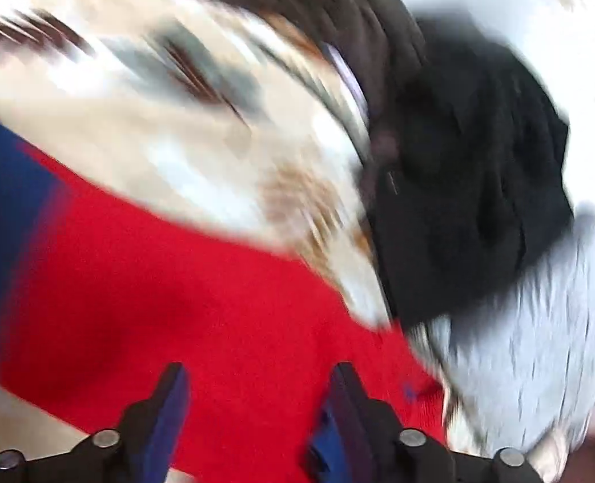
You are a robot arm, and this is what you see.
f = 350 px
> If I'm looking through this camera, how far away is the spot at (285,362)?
Depth: 8.2 inches.
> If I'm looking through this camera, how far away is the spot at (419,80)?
Depth: 16.4 inches.
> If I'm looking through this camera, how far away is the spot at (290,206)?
Depth: 12.1 inches.
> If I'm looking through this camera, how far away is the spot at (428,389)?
Depth: 14.7 inches.
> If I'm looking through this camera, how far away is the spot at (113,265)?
Depth: 6.2 inches.
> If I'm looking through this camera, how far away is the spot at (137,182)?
Depth: 7.8 inches.
